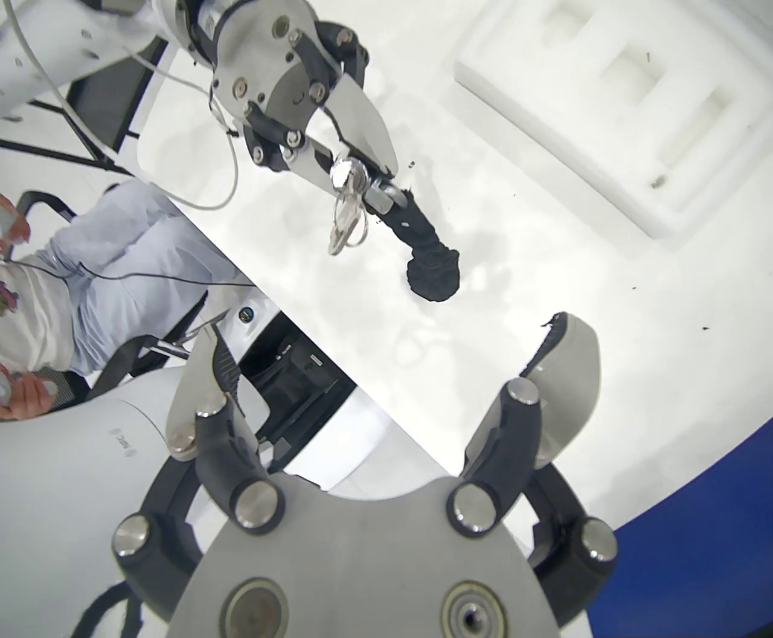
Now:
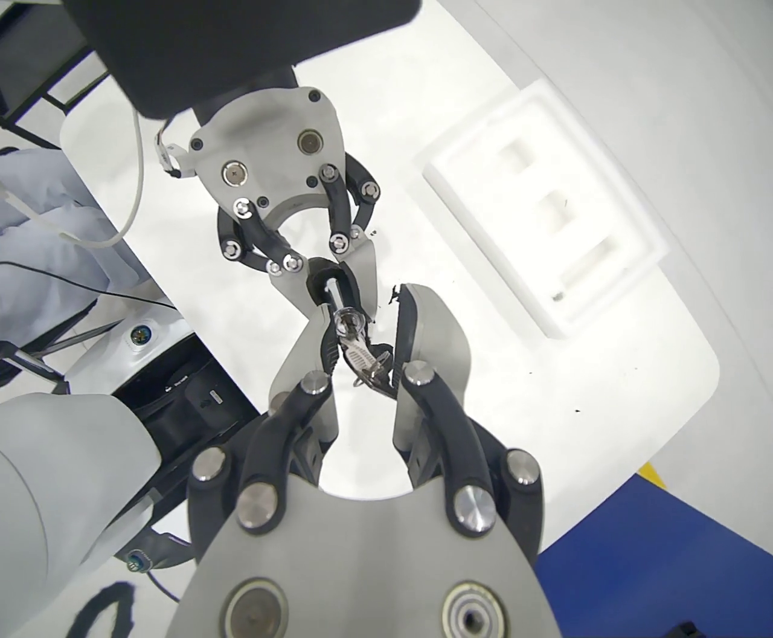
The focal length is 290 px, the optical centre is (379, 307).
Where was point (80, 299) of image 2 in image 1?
[194, 293]
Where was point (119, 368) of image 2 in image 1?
[237, 344]
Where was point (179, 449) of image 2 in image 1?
[295, 406]
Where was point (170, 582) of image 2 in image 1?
hidden
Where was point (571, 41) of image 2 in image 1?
out of view
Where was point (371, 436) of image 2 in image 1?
[447, 377]
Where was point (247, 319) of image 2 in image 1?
[312, 280]
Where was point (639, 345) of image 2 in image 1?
out of view
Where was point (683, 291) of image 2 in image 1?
out of view
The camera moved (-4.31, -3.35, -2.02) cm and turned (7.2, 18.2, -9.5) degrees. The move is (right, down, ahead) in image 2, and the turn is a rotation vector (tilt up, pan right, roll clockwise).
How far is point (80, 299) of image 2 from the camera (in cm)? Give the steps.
Same point in image 1: (194, 293)
Lens distortion: too large to triangulate
Estimated depth: about 55.1 cm
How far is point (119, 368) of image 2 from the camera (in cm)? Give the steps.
Same point in image 1: (237, 344)
Lens distortion: too large to triangulate
Estimated depth: about 65.3 cm
